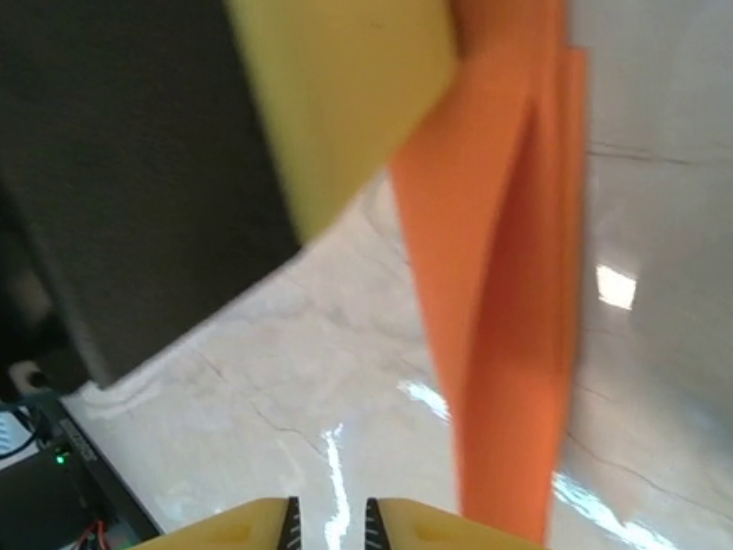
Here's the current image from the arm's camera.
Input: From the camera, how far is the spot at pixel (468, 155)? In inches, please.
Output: 4.3 in
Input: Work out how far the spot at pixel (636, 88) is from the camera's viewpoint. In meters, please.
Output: 0.087 m
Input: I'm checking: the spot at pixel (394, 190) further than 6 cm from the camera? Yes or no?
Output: yes
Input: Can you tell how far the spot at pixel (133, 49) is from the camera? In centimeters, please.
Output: 6.9 cm
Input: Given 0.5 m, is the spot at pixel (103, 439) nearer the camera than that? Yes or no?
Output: yes
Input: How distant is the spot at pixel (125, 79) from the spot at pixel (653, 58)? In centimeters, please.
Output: 6.4 cm
